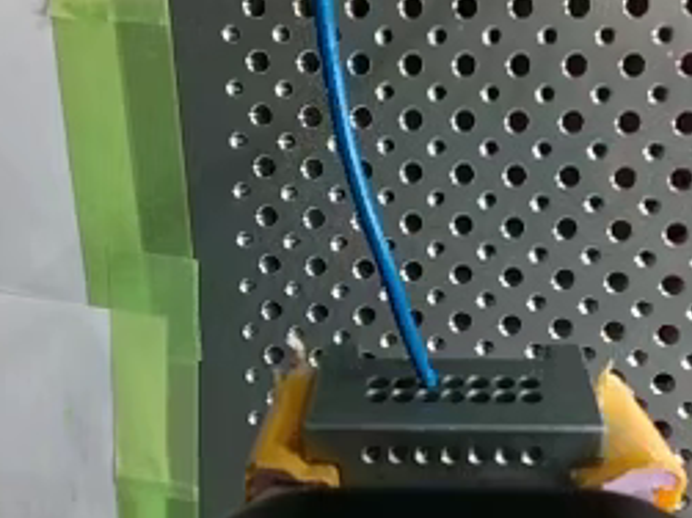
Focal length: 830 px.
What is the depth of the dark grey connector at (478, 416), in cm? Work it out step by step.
True size ≈ 4.0 cm
Endpoints: (307, 416), (602, 416)
Apparent size = 602 - 307 = 295 px
Depth = focal length · true size / apparent size = 830 · 4.0 / 295 = 11.3 cm
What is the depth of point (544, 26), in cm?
29.7
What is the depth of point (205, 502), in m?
0.379
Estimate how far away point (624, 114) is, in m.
0.303
